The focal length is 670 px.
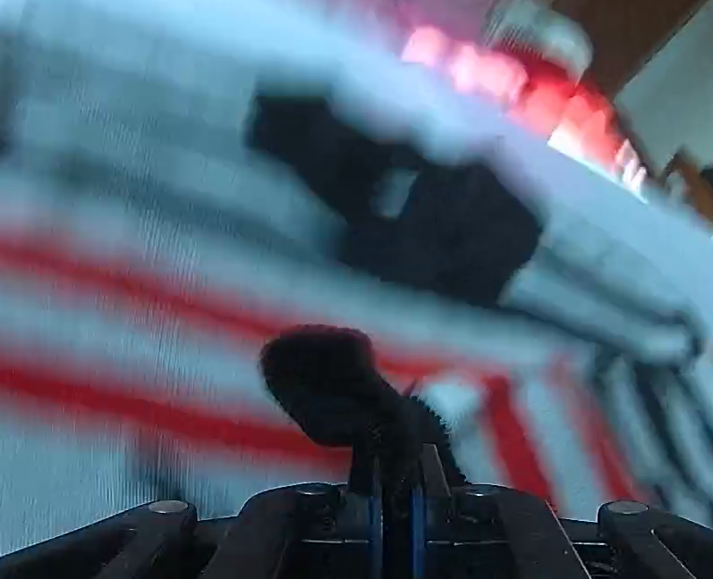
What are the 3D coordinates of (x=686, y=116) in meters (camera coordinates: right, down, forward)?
(1.730, -0.925, 3.175)

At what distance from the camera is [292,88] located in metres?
0.24

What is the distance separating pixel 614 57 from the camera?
11.101 feet

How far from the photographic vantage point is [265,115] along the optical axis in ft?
0.73

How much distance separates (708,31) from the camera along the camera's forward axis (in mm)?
3113

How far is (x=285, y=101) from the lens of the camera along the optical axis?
23.0 cm

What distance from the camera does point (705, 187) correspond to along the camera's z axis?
93.72 inches

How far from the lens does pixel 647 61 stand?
133.99 inches

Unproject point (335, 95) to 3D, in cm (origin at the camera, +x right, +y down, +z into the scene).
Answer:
(-0.9, -7.3, 24.6)

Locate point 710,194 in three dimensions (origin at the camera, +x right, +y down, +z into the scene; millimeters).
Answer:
(1378, -379, 2360)

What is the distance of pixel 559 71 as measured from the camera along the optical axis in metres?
1.33

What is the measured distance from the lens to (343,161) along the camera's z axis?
234 millimetres
